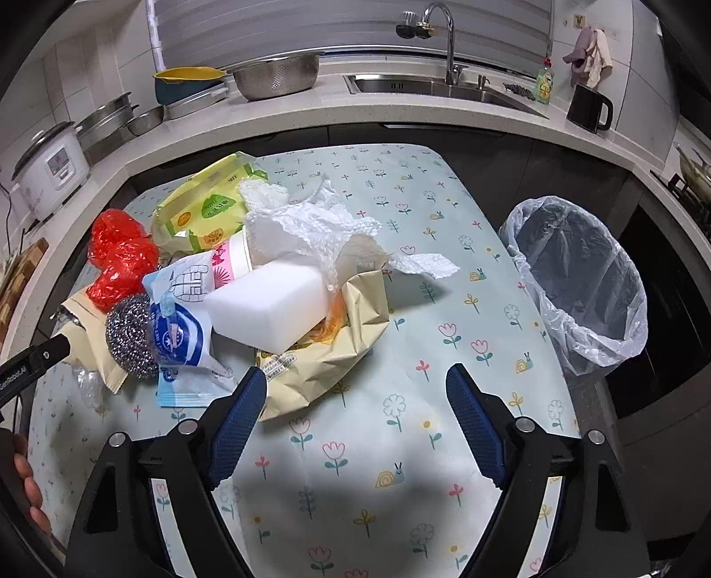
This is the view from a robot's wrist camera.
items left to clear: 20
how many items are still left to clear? there are 20 items left to clear.
Report the depth value at the white foam block at (x=271, y=306). Answer in millimeters. A rough figure will do. Number only. 155
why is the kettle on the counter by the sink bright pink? it isn't pink, the kettle is black.
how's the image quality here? bright and mostly clear, with wide-angle distortion
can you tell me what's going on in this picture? a two-armed robot's view of a kitchen table with a pile of wrappers, tissue and other trash on it, next to a bin and a counter with a sink.
Where along the depth axis is the lined trash bin at (x=577, y=276), counting from the camera in millimeters? A rough figure will do. Number only. 368
Is point (x=321, y=159) or the crumpled beige wrapper at (x=337, y=337) the nearer one? crumpled beige wrapper at (x=337, y=337)
